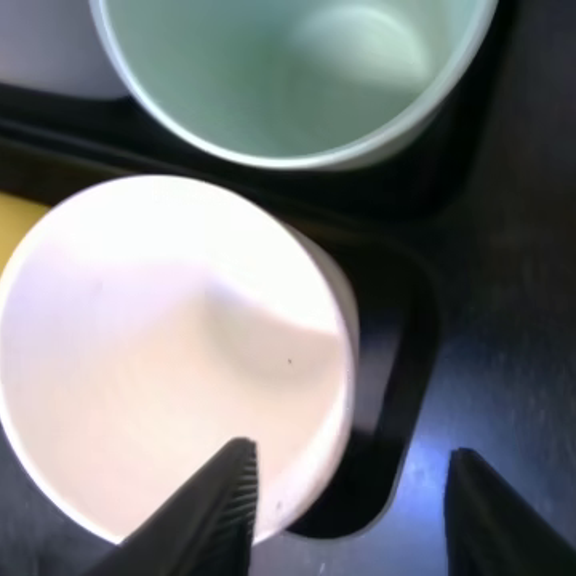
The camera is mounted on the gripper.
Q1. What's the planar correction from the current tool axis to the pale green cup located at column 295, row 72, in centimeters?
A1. left 2.3 centimetres, up 5.5 centimetres

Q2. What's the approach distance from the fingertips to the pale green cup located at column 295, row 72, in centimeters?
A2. 12.1 centimetres

